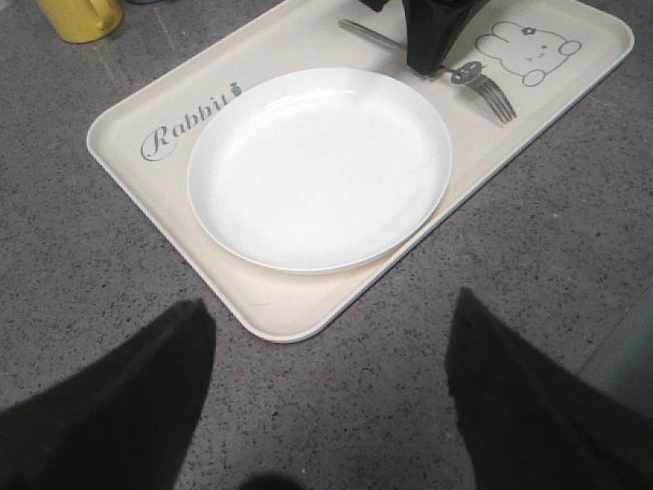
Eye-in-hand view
Input: What's farther from the viewpoint: the surface at [136, 142] or the surface at [563, 282]?
Output: The surface at [136, 142].
Input: Depth of the surface at [121, 59] from the viewer?
Output: About 0.49 metres.
Input: Which sits in front relative to the camera, the surface at [385, 72] or the surface at [411, 256]?
Output: The surface at [411, 256].
Input: Depth of the surface at [423, 32] from the viewer?
Output: About 0.38 metres.
